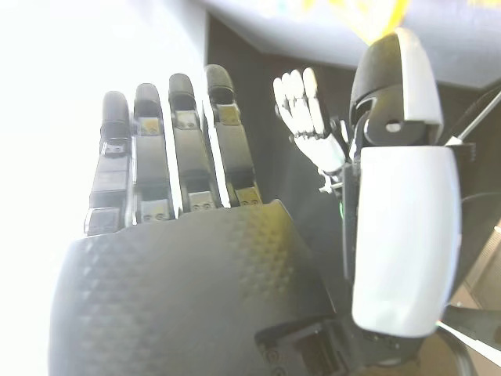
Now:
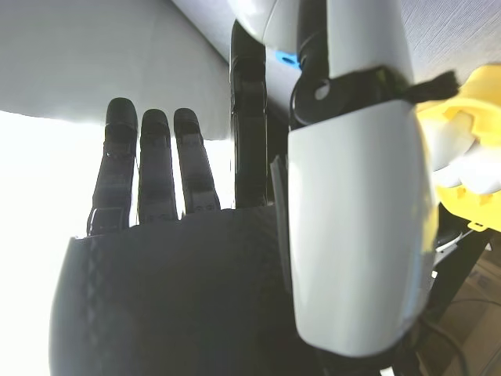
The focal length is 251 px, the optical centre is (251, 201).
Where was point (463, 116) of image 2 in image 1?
out of view
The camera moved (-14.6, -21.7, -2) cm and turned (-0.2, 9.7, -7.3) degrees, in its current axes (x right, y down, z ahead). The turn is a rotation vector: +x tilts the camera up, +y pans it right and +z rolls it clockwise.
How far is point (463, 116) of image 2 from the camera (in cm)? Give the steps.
Same point in image 1: out of view, so can't triangulate
Estimated depth: about 15.2 cm
